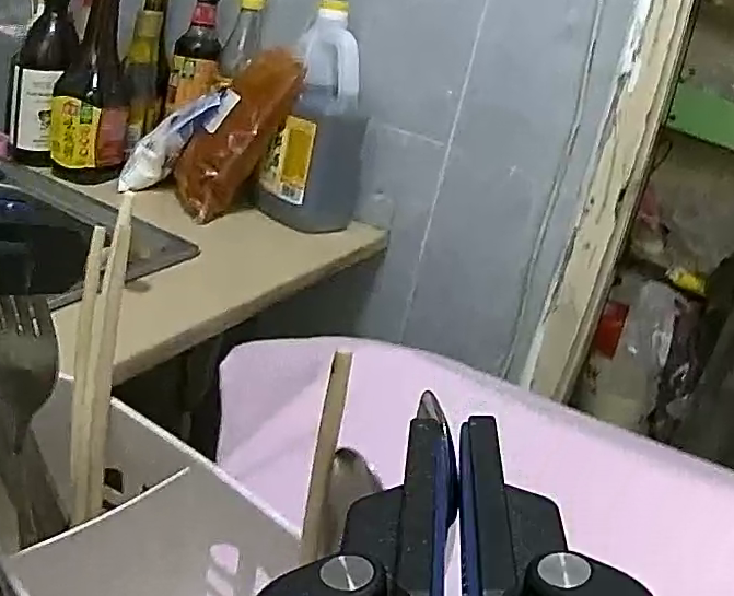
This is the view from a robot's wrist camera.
pixel x=596, y=91 observed depth: 65.3 cm.
lens-to-pixel x=543, y=126 distance: 68.7 cm.
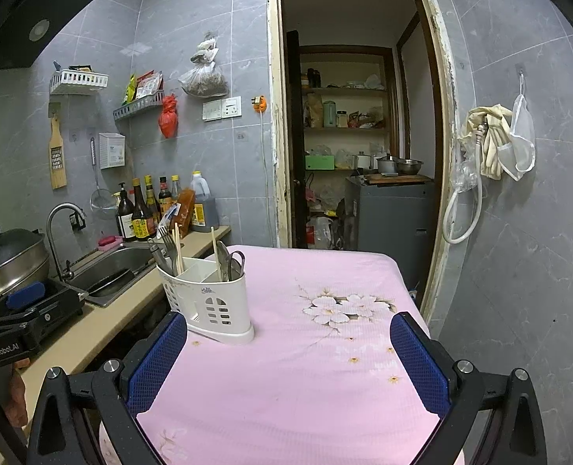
pixel x=150, y=239 observed depth: 90.9 cm.
lens-to-pixel x=231, y=271 distance: 36.6 cm.
